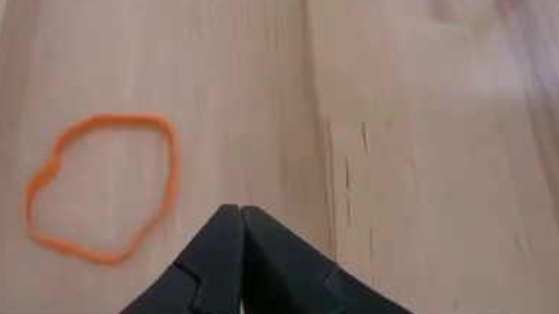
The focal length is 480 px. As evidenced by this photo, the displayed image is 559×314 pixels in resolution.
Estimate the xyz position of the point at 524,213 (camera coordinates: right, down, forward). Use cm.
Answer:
(10.9, 2.5, 23.5)

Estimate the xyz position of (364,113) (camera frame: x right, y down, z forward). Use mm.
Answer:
(38, -20, 225)

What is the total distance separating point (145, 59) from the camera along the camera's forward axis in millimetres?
197

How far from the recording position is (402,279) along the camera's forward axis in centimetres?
20.1

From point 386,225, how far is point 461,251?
0.035 m

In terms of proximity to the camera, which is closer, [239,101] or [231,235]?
[231,235]

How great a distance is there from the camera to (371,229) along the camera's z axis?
0.204 metres

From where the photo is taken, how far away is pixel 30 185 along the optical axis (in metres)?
0.162

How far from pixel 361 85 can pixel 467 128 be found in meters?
0.055

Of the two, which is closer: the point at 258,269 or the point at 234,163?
the point at 258,269

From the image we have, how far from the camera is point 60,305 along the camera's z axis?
152 millimetres

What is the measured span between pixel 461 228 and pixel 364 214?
4.5 cm

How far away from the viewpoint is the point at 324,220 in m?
0.198

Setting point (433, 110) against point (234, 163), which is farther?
point (433, 110)

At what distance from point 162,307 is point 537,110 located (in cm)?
25.2

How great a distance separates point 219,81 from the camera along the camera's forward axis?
0.206 m

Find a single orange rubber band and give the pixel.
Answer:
[103, 187]

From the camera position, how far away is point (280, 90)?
8.46 inches
